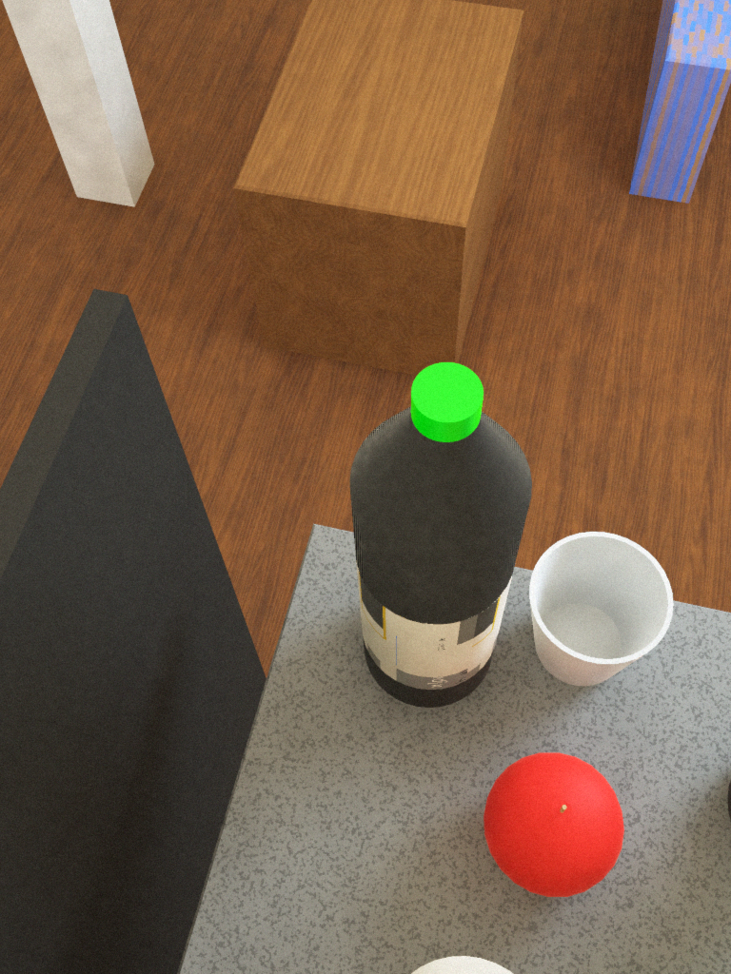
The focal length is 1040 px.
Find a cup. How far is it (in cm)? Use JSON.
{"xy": [597, 606], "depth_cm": 70.9}
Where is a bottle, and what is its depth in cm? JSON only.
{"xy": [436, 537], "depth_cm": 47.2}
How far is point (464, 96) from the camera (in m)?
1.562
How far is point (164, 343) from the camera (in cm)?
184.5
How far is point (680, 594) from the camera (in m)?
1.594
